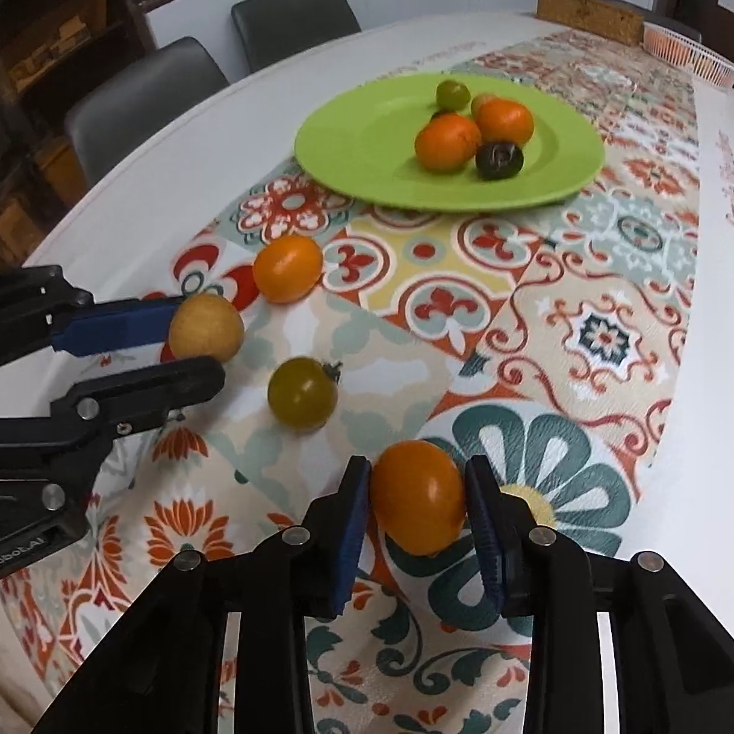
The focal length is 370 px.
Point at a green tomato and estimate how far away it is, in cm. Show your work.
Location: (303, 392)
Opposite edges: (299, 429), (305, 357)
Apparent span = √((305 − 299)² + (429 − 357)²) = 72 px
Real span ≈ 2.7 cm
Depth = focal length × real span ÷ apparent span = 370 × 2.7 ÷ 72 = 13.9 cm
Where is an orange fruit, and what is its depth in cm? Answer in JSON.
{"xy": [417, 493], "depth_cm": 10.2}
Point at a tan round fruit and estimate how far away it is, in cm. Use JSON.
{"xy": [206, 322], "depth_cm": 10.5}
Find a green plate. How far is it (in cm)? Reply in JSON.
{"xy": [353, 143], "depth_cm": 23.0}
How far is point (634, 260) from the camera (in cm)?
17.9
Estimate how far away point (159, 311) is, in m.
0.108
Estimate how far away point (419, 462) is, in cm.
10.9
